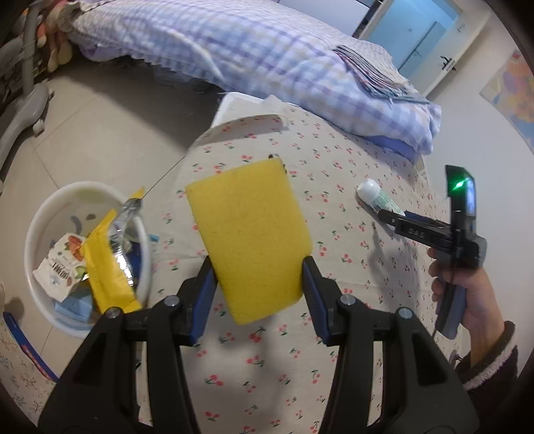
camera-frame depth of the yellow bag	15.6 centimetres
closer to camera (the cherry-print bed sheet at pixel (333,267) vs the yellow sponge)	the yellow sponge
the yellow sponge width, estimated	5.8 centimetres
